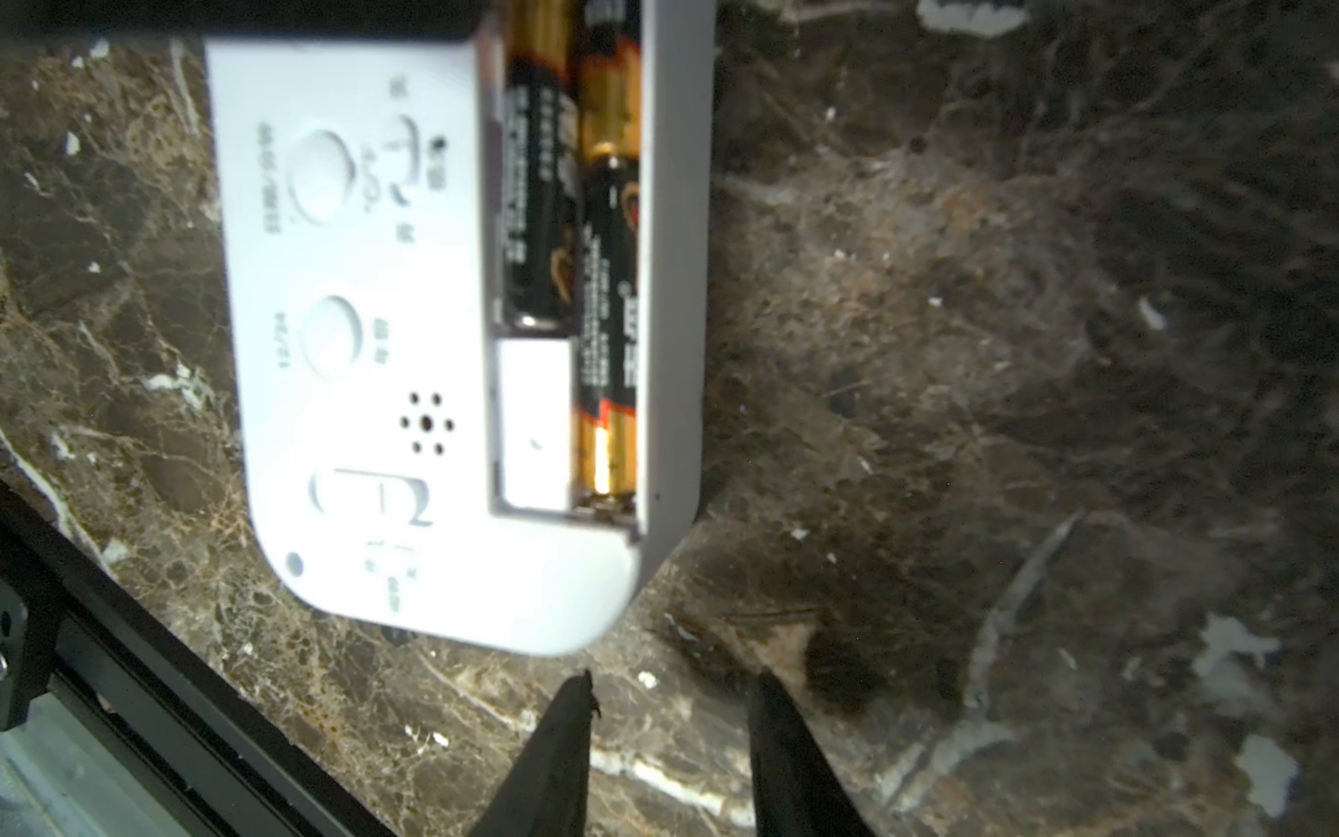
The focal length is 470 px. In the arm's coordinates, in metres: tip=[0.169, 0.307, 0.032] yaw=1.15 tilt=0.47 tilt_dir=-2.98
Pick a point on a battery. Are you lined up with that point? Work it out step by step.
Battery: pixel (541, 176)
Going straight down, the gripper lands at: (688, 646)
Gap right in the picture ≈ -0.011 m
Gap up in the picture ≈ 0.085 m
Picture right, in the arm's axes = (cos(yaw), sin(yaw)) = (cos(1.15), sin(1.15)) = (0.408, 0.913)
Picture up, in the arm's axes = (-sin(yaw), cos(yaw)) = (-0.913, 0.408)
Move = gap right · picture right + gap up · picture up = -0.011 · (0.408, 0.913) + 0.085 · (-0.913, 0.408) = (-0.082, 0.025) m
Target = tip + move = (0.169, 0.307) + (-0.082, 0.025) = (0.087, 0.332) m
Length of the move = √((-0.082)² + 0.025²) = 0.086 m
Lined up (within 0.02 m)? 0.086 ≥ 0.02, so no
